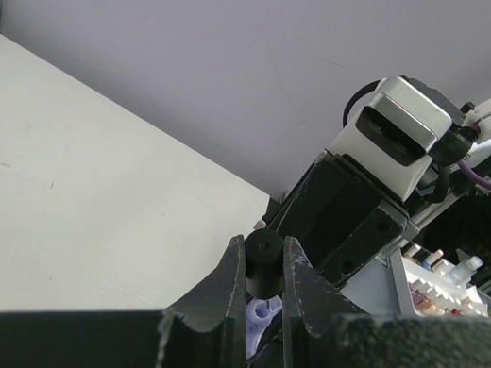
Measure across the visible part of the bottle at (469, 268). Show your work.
Actual size ≈ 8.8 cm
Endpoints: (452, 282), (480, 260)
Apparent size = √((480 - 452)² + (282 - 260)²) = 36 px
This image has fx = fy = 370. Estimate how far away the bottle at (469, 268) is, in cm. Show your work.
Distance from the camera = focal length × actual size / apparent size = 370 × 8.8 / 36 = 90.4 cm
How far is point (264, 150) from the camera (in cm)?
84.9
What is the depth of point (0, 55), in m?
0.677
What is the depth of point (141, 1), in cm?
69.6
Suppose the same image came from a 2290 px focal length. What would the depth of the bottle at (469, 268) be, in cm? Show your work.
Distance from the camera = focal length × actual size / apparent size = 2290 × 8.8 / 36 = 559.8 cm
